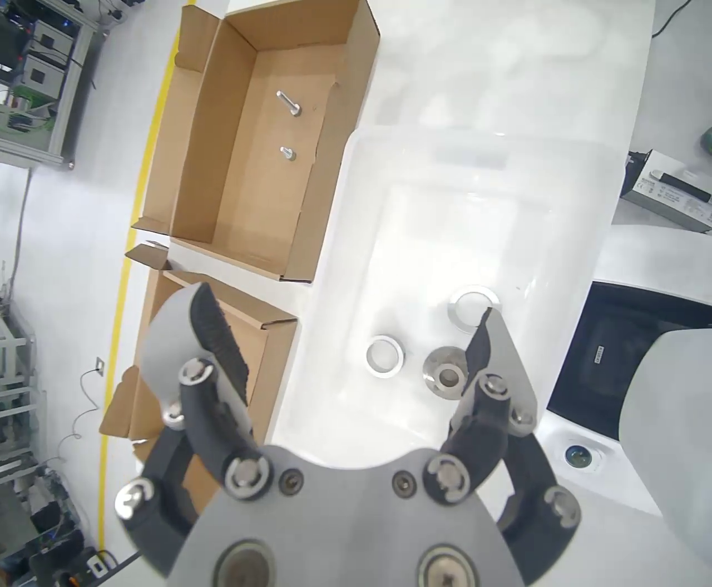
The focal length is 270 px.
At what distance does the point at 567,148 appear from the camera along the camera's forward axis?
9.45 inches

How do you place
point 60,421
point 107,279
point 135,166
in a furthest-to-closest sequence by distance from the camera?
point 60,421, point 107,279, point 135,166

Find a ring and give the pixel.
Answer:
[383,356]

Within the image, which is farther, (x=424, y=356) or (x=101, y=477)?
(x=101, y=477)

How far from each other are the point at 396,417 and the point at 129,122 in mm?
2586

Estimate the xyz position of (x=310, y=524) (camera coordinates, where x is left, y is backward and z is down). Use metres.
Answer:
(0.008, -0.052, 0.046)

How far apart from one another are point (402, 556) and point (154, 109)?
8.054ft

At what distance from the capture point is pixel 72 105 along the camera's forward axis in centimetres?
211.7

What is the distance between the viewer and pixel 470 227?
27.6cm

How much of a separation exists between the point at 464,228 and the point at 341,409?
261mm

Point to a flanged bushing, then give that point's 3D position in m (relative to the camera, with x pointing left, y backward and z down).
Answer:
(445, 377), at (-0.100, -0.270, 0.082)

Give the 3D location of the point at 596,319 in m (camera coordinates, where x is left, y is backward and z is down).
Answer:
(-0.576, -0.585, 0.051)

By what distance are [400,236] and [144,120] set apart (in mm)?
2316

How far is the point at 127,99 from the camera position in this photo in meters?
1.79

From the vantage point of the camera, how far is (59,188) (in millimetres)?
2192

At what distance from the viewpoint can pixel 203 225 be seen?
0.41 meters

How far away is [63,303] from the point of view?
7.172 ft

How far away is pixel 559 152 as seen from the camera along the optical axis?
24.3cm

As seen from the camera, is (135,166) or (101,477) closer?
(135,166)
